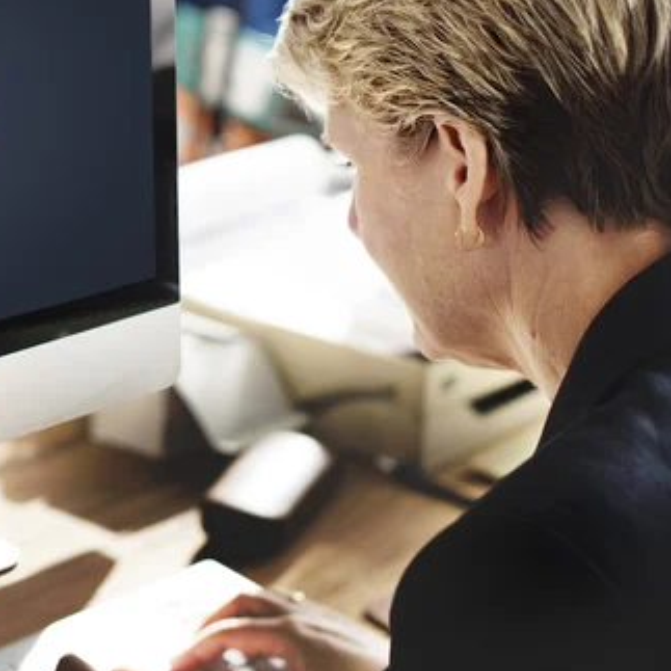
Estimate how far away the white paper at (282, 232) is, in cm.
178.9
